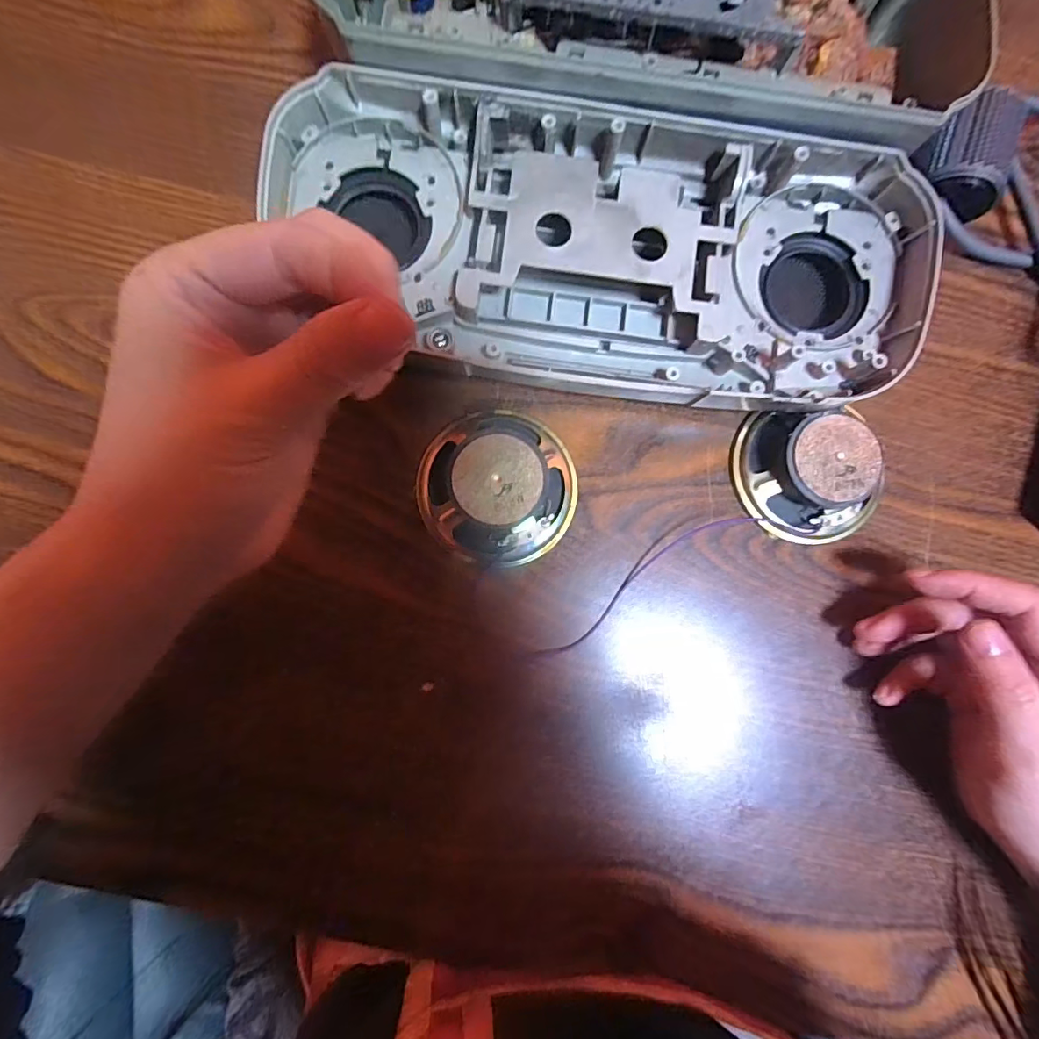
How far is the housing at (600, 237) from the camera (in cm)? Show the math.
Edge pixels: (256, 198), (936, 302)
Real span: about 31.2 cm
Apparent span = sqrt((936 - 256)^2 + (302 - 198)^2) = 688 px
Focal length: about 500 px
Distance from the camera = focal length * real span / apparent span = 500 * 31.2 / 688 = 22.7 cm
